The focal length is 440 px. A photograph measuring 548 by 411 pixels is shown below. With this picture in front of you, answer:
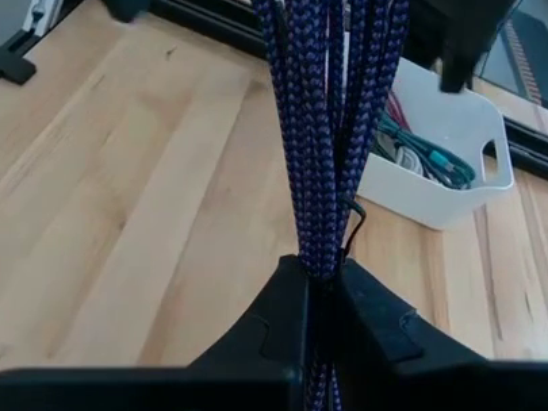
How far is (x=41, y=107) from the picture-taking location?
36.1 cm

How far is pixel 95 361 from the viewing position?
0.874 feet

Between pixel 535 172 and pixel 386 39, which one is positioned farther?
pixel 535 172

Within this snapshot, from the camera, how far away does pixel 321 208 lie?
0.092 m

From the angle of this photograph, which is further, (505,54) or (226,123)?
(505,54)

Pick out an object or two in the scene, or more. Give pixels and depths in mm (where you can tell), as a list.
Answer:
- white tray (429, 196): 402 mm
- purple cable (313, 239)

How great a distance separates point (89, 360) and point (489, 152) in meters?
0.498

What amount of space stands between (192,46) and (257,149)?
0.499ft

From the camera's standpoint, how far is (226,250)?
342 mm

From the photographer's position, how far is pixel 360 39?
0.085 m

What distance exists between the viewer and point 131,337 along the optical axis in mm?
282

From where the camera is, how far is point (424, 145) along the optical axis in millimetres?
444

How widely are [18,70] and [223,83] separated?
7.34 inches

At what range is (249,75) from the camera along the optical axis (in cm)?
47.9

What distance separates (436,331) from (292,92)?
5.1cm

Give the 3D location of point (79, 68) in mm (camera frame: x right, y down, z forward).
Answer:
(-179, -126, 401)

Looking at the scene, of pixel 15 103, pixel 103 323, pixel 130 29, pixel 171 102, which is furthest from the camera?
pixel 130 29

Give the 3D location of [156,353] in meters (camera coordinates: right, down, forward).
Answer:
(-0.075, 0.094, 0.281)
